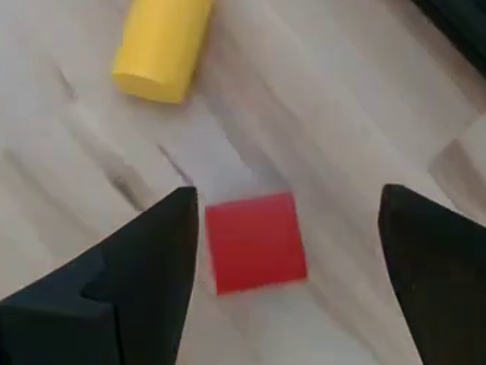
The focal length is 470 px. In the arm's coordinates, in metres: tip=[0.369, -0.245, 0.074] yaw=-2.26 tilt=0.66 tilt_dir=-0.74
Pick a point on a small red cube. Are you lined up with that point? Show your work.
Small red cube: at (255, 244)
Going straight down, the gripper lands at: (274, 225)
Gap right in the image ≈ -0.006 m
Gap up in the image ≈ -0.006 m
Image right, in the arm's axes = (cos(yaw), sin(yaw)) = (cos(-2.26), sin(-2.26)) = (-0.636, -0.772)
Image up, in the arm's axes = (-sin(yaw), cos(yaw)) = (0.772, -0.636)
Move = gap right * image right + gap up * image up = -0.006 * (-0.636, -0.772) + (-0.006) * (0.772, -0.636) = (-0.001, 0.008) m
New position = tip + move = (0.369, -0.245) + (-0.001, 0.008) = (0.368, -0.237) m
Length of the move = sqrt((-0.001)^2 + 0.008^2) = 0.008 m
Lined up (within 0.02 m)? 0.008 < 0.02, so yes
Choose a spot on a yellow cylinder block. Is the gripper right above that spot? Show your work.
Yellow cylinder block: at (167, 15)
Going straight down, the gripper lands at: (274, 225)
Gap right in the image ≈ -0.037 m
Gap up in the image ≈ 0.070 m
Image right, in the arm's axes = (cos(yaw), sin(yaw)) = (cos(-2.26), sin(-2.26)) = (-0.636, -0.772)
Image up, in the arm's axes = (-sin(yaw), cos(yaw)) = (0.772, -0.636)
Move = gap right * image right + gap up * image up = -0.037 * (-0.636, -0.772) + 0.070 * (0.772, -0.636) = (0.078, -0.016) m
New position = tip + move = (0.369, -0.245) + (0.078, -0.016) = (0.447, -0.261) m
Length of the move = sqrt(0.078^2 + (-0.016)^2) = 0.080 m
Lined up (within 0.02 m)? 0.080 >= 0.02, so no
